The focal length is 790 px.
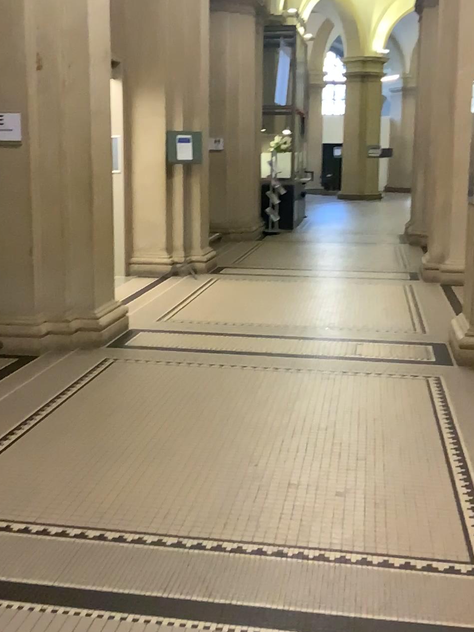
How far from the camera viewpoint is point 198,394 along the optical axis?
16.4 ft

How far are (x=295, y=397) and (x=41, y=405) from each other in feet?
4.99

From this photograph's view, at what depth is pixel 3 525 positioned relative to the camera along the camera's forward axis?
128 inches

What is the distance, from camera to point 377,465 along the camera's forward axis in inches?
155

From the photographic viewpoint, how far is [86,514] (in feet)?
11.1

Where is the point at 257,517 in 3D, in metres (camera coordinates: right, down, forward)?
(0.09, 0.84, 3.37)

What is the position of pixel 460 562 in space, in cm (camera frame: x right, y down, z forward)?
(83, 91, 302)

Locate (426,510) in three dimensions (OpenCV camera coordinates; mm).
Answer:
(805, 824, 3453)

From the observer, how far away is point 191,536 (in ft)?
10.5

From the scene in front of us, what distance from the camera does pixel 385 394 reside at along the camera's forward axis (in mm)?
4963

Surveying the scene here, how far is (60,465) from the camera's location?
152 inches

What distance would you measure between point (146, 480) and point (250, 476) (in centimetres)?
49

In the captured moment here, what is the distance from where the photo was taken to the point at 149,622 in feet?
8.63

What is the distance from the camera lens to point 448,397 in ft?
16.0
